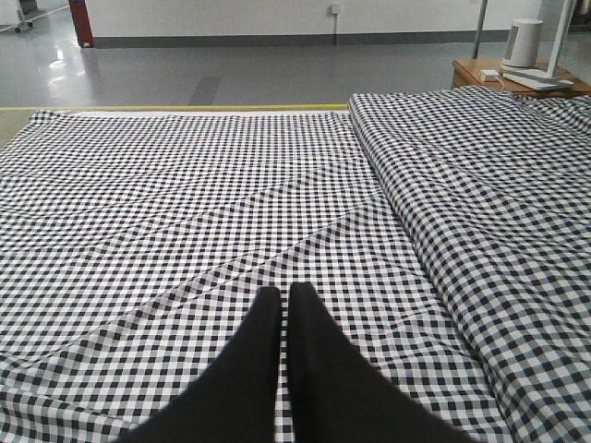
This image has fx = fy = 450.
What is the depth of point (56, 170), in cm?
101.5
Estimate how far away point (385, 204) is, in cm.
92.1
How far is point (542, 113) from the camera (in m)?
1.22
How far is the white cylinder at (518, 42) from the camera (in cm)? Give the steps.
Real size ≈ 11.4 cm
Edge pixels: (508, 41), (537, 46)
Apparent size = √((537 − 508)² + (46 − 41)²) = 29 px
Depth = focal length × real size / apparent size = 450 × 11.4 / 29 = 176.9 cm
